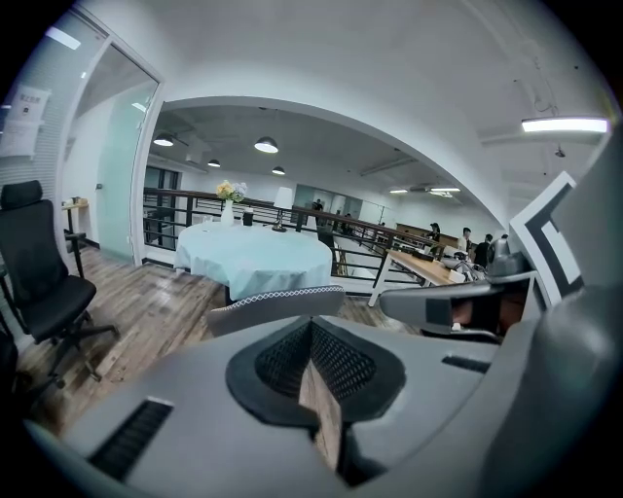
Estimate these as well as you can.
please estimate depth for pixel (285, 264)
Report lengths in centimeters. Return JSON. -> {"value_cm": 62.3}
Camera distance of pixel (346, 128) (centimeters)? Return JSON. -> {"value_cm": 341.7}
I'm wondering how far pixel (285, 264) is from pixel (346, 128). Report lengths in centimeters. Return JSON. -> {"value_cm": 451.3}
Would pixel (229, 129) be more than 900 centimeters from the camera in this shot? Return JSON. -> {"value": false}
